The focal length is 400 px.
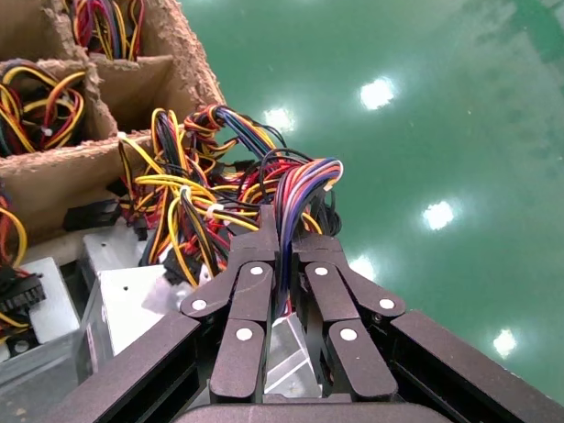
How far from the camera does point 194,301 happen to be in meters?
0.100

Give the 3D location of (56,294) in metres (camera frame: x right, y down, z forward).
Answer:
(-0.178, 0.065, 0.301)

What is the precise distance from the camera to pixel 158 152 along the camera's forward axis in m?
0.311

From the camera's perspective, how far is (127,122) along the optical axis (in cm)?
47.4

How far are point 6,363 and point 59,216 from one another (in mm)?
138

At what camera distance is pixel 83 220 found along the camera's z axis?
319 millimetres

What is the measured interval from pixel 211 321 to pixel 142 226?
25.8 cm

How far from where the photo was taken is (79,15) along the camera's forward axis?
360mm

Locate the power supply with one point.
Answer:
(129, 308)

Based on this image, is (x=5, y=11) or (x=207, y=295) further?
(x=5, y=11)

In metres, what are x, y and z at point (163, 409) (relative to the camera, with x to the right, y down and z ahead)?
(-0.026, 0.043, 0.084)

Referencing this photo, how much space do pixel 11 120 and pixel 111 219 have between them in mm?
118

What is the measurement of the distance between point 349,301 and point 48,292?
0.283 m

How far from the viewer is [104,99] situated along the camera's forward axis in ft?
1.359

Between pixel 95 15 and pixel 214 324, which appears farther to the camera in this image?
pixel 95 15

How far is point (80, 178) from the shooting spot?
33.5 cm

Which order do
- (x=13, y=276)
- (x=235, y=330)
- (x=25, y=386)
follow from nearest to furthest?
(x=235, y=330)
(x=13, y=276)
(x=25, y=386)

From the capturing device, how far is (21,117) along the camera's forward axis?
32.9 cm
